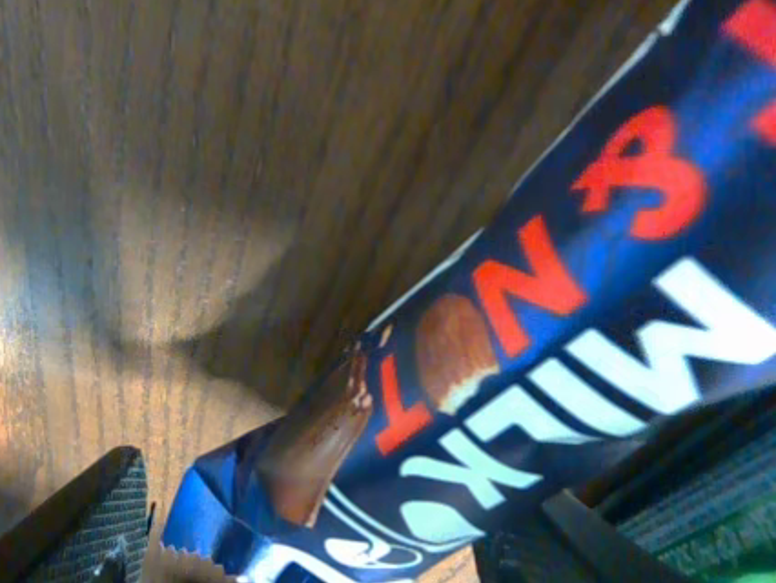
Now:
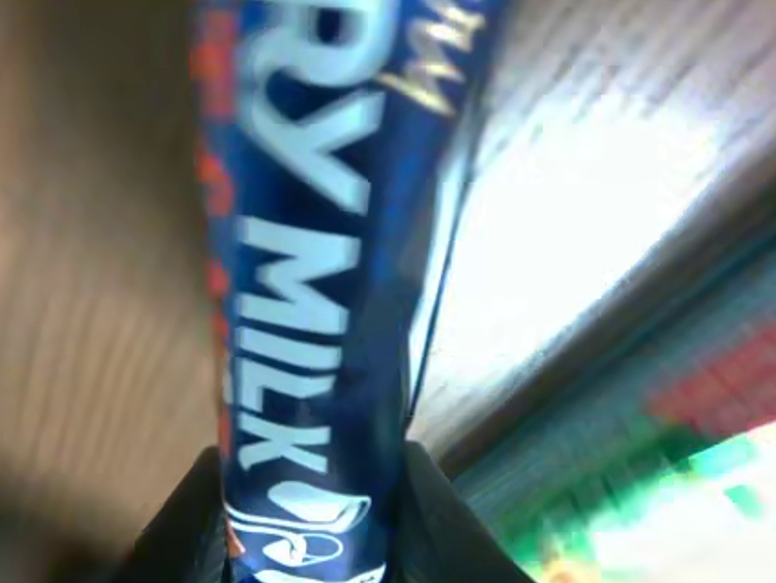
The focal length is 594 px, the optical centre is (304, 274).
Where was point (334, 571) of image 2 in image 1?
moved
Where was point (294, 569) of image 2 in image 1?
moved
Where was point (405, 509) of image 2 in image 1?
on the gripper
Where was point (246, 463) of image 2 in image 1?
moved
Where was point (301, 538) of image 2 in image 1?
moved
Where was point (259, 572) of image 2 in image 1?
moved
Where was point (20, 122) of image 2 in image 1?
out of view
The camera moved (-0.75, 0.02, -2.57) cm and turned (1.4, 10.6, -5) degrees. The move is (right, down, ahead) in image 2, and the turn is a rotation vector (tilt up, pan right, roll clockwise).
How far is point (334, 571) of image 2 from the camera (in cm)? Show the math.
In image 1: it moved, so can't triangulate
Depth by eye ≈ 7.6 cm
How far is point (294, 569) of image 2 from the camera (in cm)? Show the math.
In image 1: it moved, so can't triangulate
Depth by eye ≈ 7.6 cm
